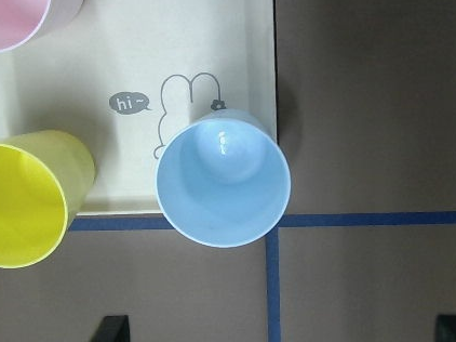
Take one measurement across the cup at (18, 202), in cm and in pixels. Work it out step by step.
True span: about 7.4 cm
Opposite edges: (4, 138), (32, 263)
Span in the image = sqrt((32 - 4)^2 + (263 - 138)^2) = 128 px
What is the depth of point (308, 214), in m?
0.38
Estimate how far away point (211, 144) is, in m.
0.36
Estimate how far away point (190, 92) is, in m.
0.35
